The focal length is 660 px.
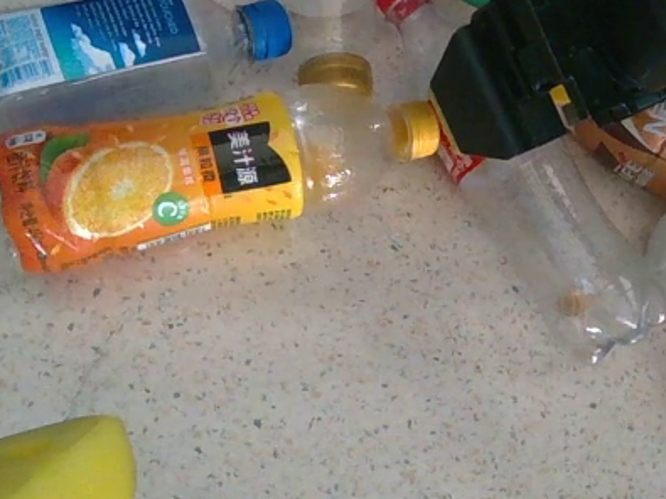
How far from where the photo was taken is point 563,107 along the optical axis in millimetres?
259

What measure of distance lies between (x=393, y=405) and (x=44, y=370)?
159 mm

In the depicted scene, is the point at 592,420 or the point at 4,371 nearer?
the point at 4,371

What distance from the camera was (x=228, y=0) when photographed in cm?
39.4

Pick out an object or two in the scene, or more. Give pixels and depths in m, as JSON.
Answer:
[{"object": "orange-juice bottle", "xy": [149, 181], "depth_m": 0.283}]

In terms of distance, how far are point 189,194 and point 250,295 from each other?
0.066m

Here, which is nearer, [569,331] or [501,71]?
[501,71]

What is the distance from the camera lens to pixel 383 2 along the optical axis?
0.383 metres

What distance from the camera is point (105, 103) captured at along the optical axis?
1.043 feet

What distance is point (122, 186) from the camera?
0.280 metres

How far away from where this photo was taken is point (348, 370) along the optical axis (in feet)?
1.078

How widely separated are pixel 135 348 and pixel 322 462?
0.101 m

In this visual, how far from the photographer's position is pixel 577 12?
0.250 metres

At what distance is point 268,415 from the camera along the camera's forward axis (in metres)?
0.314

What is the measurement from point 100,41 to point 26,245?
3.89 inches

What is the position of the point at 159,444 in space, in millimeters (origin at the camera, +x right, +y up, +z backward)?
(-75, -85, -302)

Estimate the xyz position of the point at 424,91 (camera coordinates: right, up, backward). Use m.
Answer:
(0.056, 0.096, -0.393)

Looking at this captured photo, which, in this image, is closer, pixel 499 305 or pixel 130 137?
pixel 130 137
